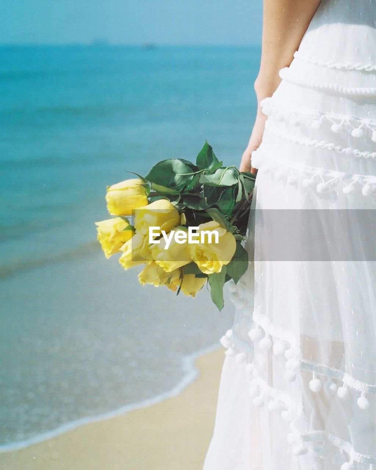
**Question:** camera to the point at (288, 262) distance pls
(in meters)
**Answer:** 1.173 meters from the camera.

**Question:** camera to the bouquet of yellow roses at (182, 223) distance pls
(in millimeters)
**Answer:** The depth is 1194 millimeters.

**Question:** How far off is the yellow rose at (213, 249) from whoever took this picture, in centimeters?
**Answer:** It's about 113.4 centimeters away.

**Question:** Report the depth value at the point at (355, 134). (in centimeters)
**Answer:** Roughly 110.5 centimeters.

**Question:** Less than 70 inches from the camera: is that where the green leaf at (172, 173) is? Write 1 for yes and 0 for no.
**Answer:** 1

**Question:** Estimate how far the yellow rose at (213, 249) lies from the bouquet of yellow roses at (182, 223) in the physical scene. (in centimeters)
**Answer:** Close to 8.3 centimeters.

